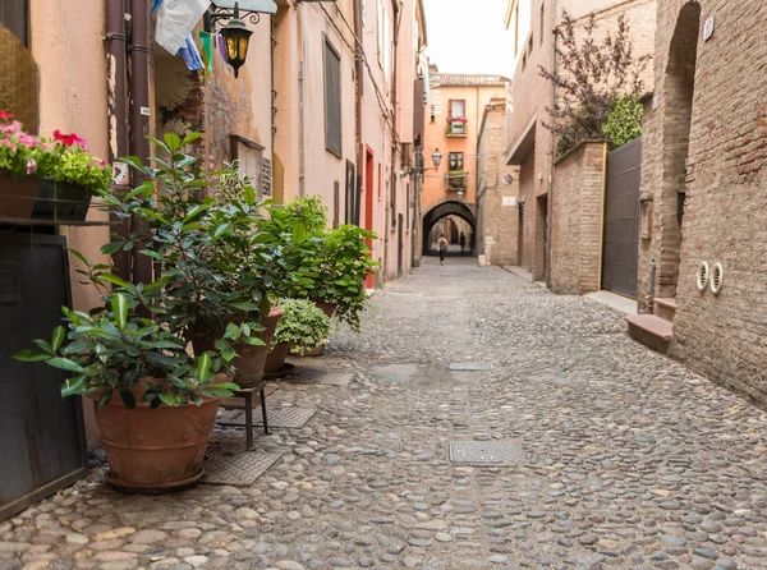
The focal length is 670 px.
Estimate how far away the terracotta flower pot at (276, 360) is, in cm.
538.9
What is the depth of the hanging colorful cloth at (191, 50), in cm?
443.8
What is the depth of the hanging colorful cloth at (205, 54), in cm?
484.0
